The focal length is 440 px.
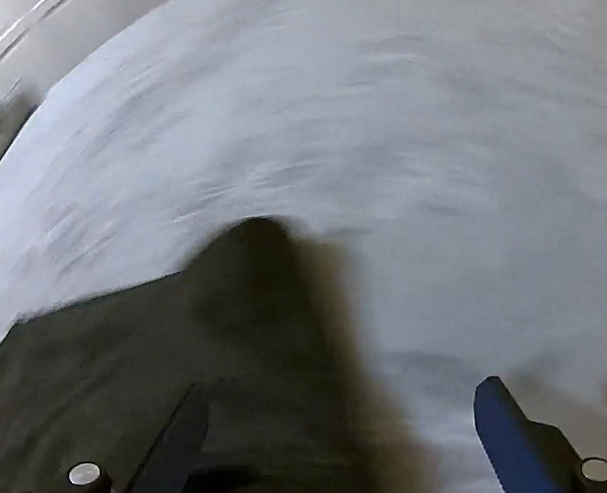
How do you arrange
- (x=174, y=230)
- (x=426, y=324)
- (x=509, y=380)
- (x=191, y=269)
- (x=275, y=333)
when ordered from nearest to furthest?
(x=509, y=380)
(x=426, y=324)
(x=275, y=333)
(x=191, y=269)
(x=174, y=230)

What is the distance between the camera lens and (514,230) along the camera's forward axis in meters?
0.201

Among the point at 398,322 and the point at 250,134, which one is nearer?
the point at 398,322

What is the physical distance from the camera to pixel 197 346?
0.239 metres

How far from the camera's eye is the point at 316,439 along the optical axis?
0.573 feet

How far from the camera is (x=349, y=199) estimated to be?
26.6 centimetres

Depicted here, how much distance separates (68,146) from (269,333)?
0.661m

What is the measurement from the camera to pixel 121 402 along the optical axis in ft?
0.791

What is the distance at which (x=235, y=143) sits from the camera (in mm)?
382

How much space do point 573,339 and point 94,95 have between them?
988 mm

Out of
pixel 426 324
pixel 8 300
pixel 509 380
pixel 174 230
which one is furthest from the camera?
pixel 8 300

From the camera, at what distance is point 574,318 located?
16.0cm

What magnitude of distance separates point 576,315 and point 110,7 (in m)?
2.284

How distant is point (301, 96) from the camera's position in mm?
383

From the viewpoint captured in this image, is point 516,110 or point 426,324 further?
point 516,110

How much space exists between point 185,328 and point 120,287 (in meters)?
0.106

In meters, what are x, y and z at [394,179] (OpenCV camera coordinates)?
(0.055, -0.041, 0.260)

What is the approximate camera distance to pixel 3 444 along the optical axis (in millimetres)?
272

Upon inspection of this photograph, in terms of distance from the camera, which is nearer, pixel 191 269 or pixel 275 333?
pixel 275 333

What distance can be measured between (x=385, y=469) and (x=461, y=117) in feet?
0.728

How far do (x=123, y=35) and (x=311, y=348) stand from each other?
1473 millimetres

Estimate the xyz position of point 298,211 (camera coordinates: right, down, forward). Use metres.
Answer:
(-0.003, -0.022, 0.280)

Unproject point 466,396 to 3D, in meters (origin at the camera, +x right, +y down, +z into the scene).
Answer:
(0.065, 0.061, 0.162)
